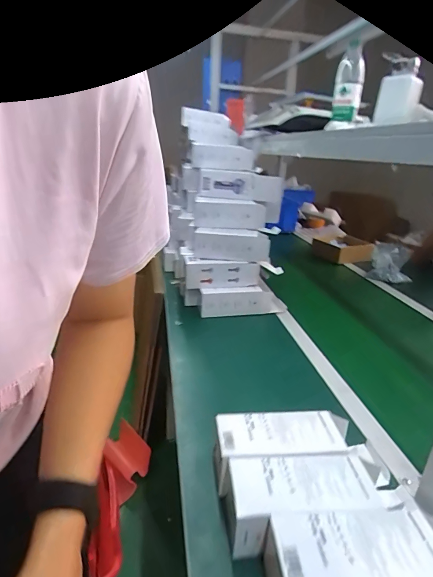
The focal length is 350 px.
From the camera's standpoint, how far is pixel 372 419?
0.607 meters

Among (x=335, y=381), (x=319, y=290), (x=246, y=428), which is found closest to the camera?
(x=246, y=428)

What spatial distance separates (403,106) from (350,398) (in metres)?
0.514

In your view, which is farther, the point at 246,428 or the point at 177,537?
the point at 177,537

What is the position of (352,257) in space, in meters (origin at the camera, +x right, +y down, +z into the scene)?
(0.579, -0.130, 1.490)

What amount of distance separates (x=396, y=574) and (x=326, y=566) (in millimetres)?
61

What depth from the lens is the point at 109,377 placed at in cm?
35.5

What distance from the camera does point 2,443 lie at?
375mm

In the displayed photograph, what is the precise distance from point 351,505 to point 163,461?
1080 mm

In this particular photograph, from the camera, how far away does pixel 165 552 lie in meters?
1.135

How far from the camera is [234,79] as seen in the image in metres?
1.783

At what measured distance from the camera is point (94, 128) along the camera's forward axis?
0.654 ft

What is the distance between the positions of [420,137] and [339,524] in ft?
2.269

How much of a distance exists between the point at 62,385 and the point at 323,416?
13.77 inches

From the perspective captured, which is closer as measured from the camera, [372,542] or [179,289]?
[372,542]

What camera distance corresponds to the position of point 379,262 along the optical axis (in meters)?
1.333

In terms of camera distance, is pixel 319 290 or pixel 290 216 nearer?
pixel 319 290

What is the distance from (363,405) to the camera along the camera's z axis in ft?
2.082

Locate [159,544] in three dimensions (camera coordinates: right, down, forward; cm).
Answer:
(-18.7, 84.6, 115.4)

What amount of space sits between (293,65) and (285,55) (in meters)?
0.058

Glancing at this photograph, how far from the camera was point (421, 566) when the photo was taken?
0.321 m

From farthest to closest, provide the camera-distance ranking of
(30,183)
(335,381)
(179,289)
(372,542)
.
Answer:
(179,289) → (335,381) → (372,542) → (30,183)

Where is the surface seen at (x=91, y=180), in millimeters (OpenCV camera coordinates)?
(-76, -65, 212)
